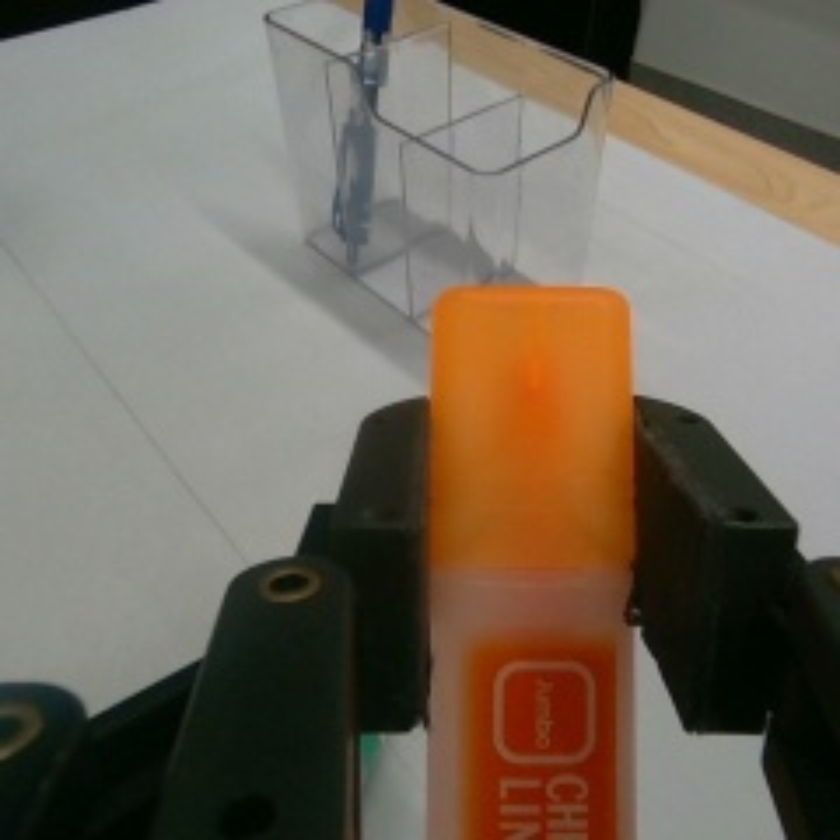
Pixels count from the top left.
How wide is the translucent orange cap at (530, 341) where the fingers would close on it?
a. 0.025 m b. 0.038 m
a. 0.025 m
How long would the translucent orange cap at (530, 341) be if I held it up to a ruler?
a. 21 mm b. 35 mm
b. 35 mm
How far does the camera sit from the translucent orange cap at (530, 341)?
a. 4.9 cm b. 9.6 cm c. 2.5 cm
b. 9.6 cm
